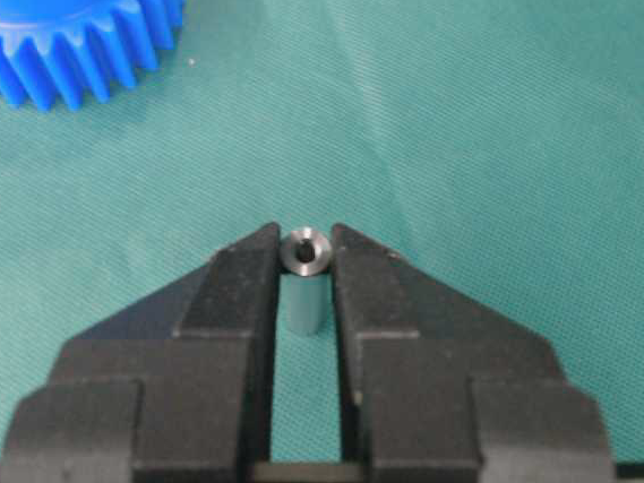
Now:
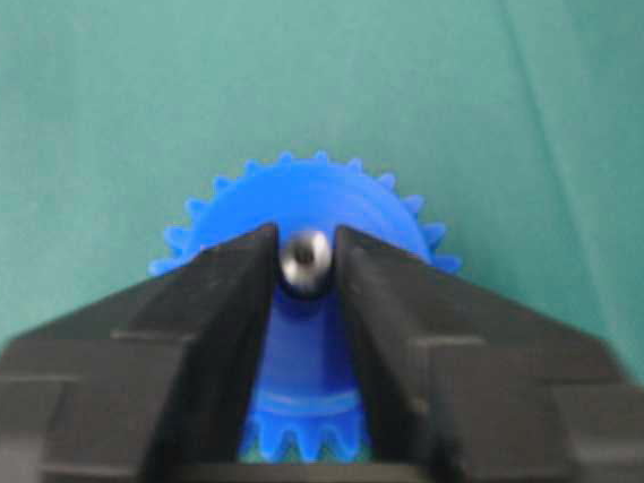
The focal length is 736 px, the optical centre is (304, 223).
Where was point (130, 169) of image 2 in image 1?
out of view
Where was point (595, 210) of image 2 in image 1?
out of view
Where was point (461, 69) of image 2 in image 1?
out of view
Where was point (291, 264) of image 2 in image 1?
moved
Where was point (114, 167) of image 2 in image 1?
out of view
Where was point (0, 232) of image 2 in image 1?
out of view
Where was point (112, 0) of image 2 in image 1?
out of view
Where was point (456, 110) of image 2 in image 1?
out of view
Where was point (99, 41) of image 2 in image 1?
out of view
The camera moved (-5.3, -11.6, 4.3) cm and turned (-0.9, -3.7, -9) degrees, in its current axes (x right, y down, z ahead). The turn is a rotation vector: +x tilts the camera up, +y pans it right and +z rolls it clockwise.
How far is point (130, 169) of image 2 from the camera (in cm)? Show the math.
Same point in image 1: out of view, so can't triangulate
Estimated depth ≈ 22.9 cm
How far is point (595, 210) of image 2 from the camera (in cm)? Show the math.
Same point in image 1: out of view, so can't triangulate
Estimated depth ≈ 22.4 cm
